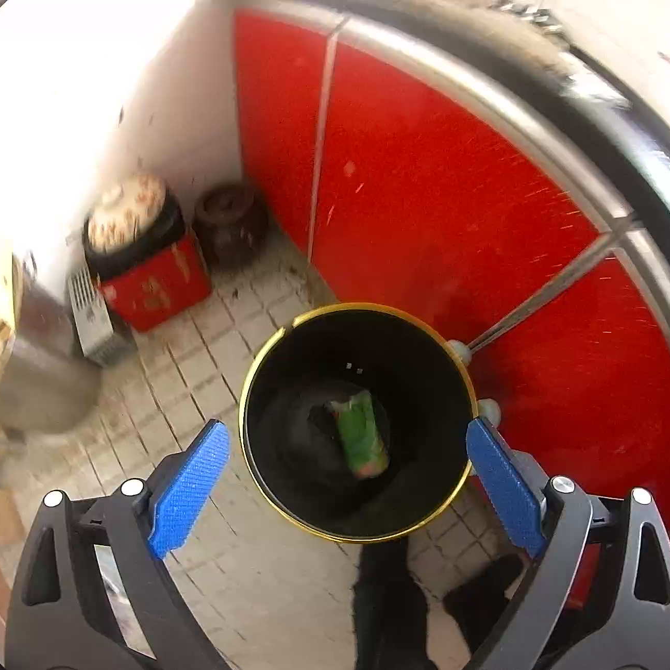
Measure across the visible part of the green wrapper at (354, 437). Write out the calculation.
Physical span ≈ 6.2 cm
Opposite edges: (340, 441), (378, 431)
Span in the image = sqrt((378 - 340)^2 + (441 - 431)^2) = 39 px
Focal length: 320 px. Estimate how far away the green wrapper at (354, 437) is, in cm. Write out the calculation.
Depth = focal length * physical span / span in the image = 320 * 6.2 / 39 = 50.9 cm
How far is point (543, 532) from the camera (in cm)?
5.5
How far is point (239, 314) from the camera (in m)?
0.86
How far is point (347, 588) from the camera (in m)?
0.61
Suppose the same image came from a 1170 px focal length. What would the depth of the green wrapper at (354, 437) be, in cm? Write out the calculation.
Depth = focal length * physical span / span in the image = 1170 * 6.2 / 39 = 186.0 cm
